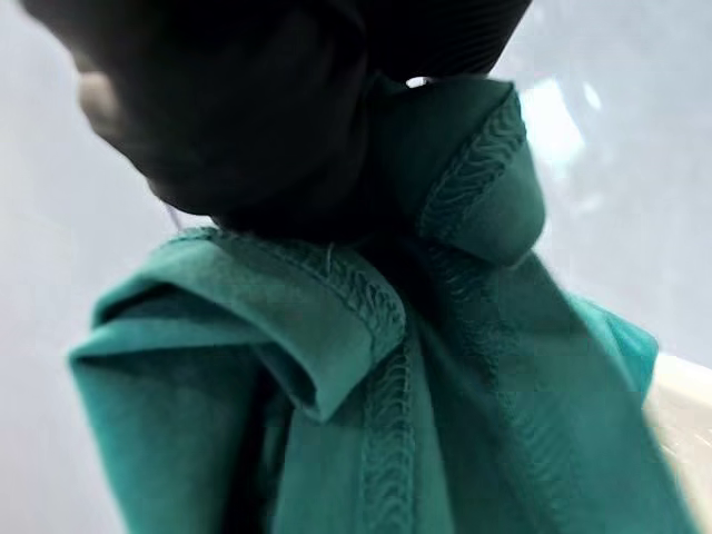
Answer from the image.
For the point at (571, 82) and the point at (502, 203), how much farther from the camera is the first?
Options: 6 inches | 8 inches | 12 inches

12 inches

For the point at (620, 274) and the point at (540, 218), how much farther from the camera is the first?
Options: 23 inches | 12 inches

12 inches

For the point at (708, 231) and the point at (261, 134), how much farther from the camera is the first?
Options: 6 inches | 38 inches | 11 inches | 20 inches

11 inches

